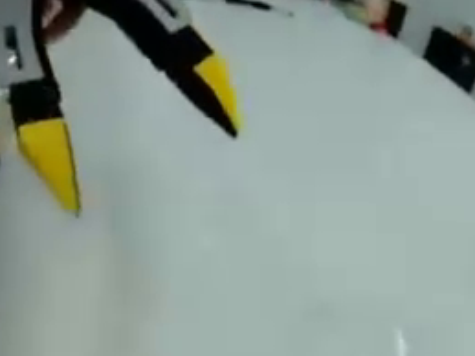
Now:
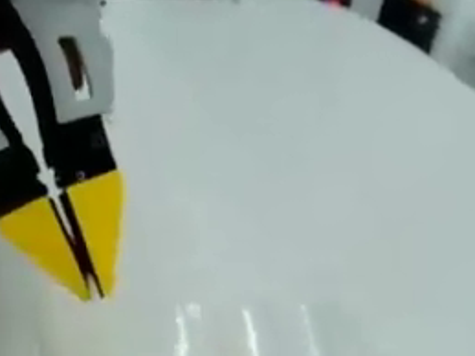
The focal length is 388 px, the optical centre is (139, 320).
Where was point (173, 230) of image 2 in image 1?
[226, 216]
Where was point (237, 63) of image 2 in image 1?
[290, 76]
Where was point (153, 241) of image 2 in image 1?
[207, 223]
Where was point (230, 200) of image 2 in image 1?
[279, 198]
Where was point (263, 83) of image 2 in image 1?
[313, 98]
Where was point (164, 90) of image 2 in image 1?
hidden
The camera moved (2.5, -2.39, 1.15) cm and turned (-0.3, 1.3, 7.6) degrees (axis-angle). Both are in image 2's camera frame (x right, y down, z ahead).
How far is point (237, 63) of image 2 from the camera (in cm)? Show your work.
In image 1: (290, 76)
Lens distortion: too large to triangulate
Depth ≈ 46.4 cm
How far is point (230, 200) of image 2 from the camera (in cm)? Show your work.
In image 1: (279, 198)
Lens distortion: too large to triangulate
Depth ≈ 29.5 cm
